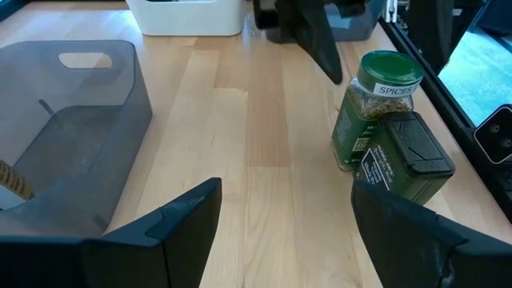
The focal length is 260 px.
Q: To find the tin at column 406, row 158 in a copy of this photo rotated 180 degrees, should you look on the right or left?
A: Left.
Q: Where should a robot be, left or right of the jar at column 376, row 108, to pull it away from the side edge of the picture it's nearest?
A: Left.
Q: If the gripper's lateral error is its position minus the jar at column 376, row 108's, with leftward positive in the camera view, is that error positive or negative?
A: Positive.
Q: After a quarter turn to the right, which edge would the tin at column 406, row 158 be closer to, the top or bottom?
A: Bottom.
